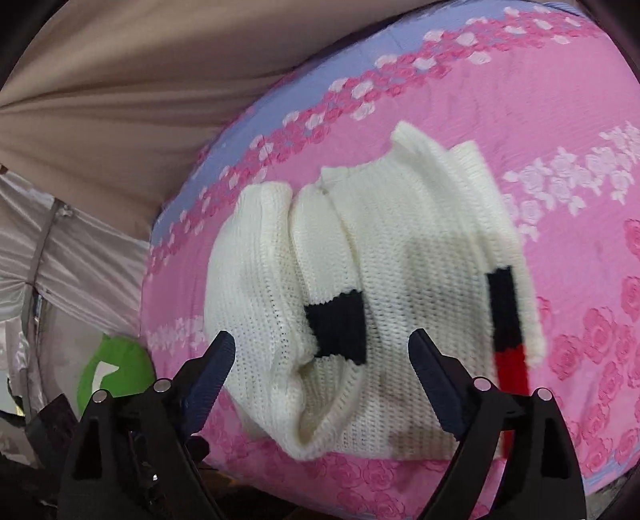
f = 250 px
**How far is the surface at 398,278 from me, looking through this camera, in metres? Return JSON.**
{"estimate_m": 0.160}

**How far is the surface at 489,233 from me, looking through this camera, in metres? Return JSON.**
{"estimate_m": 0.136}

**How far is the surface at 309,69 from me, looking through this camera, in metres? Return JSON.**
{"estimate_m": 0.416}

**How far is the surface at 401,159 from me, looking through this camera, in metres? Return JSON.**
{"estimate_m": 0.190}

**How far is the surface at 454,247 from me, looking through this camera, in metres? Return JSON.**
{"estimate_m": 0.144}

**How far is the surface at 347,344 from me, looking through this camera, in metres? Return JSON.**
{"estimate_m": 0.166}

